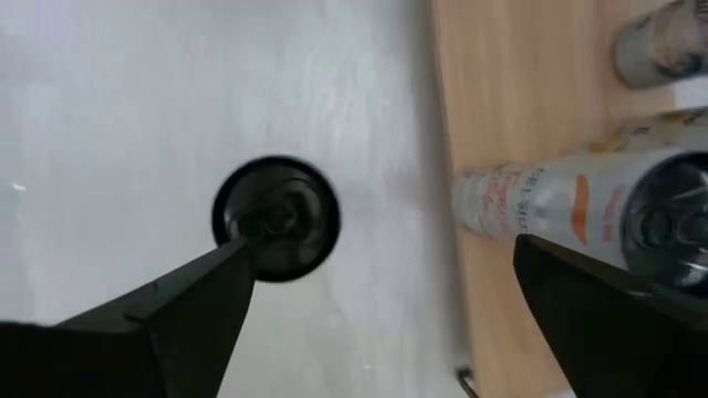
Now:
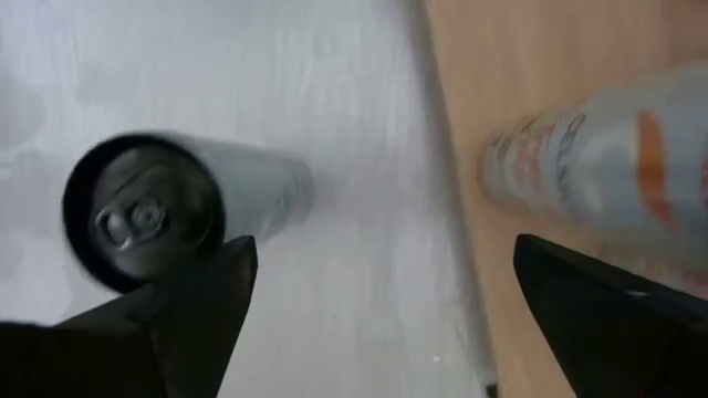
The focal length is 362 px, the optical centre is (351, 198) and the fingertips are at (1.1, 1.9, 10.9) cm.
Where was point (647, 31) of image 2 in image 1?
[592, 102]
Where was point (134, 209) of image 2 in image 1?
[267, 213]
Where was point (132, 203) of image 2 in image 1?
[266, 208]
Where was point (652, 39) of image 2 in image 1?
[595, 108]
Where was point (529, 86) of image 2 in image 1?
[510, 135]
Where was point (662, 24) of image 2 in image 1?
[601, 99]
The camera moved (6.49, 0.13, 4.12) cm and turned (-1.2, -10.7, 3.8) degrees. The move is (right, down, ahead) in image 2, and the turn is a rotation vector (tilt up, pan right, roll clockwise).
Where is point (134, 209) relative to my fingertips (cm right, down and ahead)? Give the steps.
Match in image 1: (267, 213)
Lens distortion: small
Corrected for the turn = (267, 213) rotated by (1.2, 10.7, -3.8) degrees = (337, 208)
Disparity in x = 337 − 134 = 203 px
Pixels from centre = 337 − 351 = -14 px
Depth = (focal length × move right − pixels from centre × move ahead) ÷ disparity = (362 × 6.49 − (-14) × 4.12) ÷ 203 = (2349.38 − (-57.68)) ÷ 203 = 2407.06 ÷ 203 = 11.9 cm
Right of the camera = (x − centre x) × depth ÷ focal length = (134 − 351) × 11.9 ÷ 362 = -7.1 cm
Down from the camera = (y − centre y) × depth ÷ focal length = (209 − 198) × 11.9 ÷ 362 = 0.4 cm
From the fingertips = (right, down, depth) − fingertips = (-7.1, 0.4, 11.9) − (1.1, 1.9, 10.9) = (-8.2, -1.5, 1.0) cm
Between the fingers? no
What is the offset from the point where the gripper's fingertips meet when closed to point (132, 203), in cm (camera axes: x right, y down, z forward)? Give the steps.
Match in image 1: (266, 208)
Lens distortion: small
Corrected for the turn = (266, 208) rotated by (1.2, 10.7, -3.8) degrees = (336, 203)
Disparity in x = 336 − 132 = 204 px
Pixels from centre = 336 − 351 = -15 px
Depth = (focal length × move right − pixels from centre × move ahead) ÷ disparity = (362 × 6.49 − (-15) × 4.12) ÷ 204 = (2349.38 − (-61.8)) ÷ 204 = 2411.18 ÷ 204 = 11.8 cm
Right of the camera = (x − centre x) × depth ÷ focal length = (132 − 351) × 11.8 ÷ 362 = -7.1 cm
Down from the camera = (y − centre y) × depth ÷ focal length = (203 − 198) × 11.8 ÷ 362 = 0.2 cm
From the fingertips = (right, down, depth) − fingertips = (-7.1, 0.2, 11.8) − (1.1, 1.9, 10.9) = (-8.2, -1.7, 0.9) cm
Between the fingers? no
